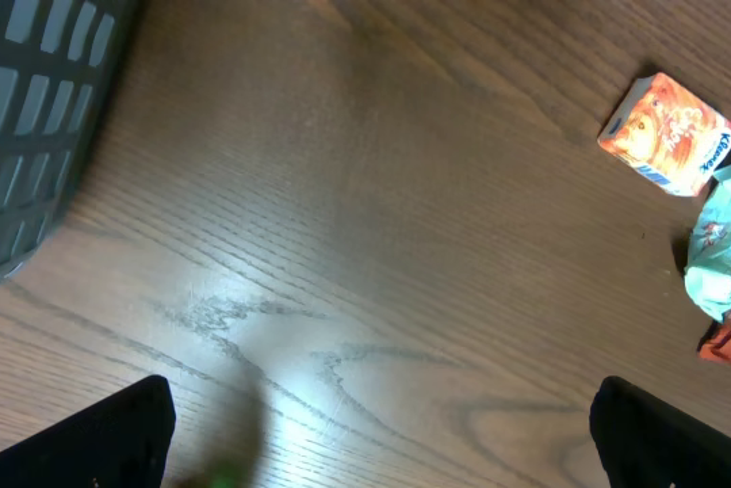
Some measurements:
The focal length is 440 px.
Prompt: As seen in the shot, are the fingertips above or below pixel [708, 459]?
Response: The fingertips appear above pixel [708, 459] in the shot.

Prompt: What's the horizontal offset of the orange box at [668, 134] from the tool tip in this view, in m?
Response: Looks like 0.189 meters right.

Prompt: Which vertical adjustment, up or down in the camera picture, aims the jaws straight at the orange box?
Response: Move up in the image.

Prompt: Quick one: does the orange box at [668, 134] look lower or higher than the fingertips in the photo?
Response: The orange box at [668, 134] is higher in the photo.

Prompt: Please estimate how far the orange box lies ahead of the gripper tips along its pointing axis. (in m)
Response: I'd say 0.218 meters.

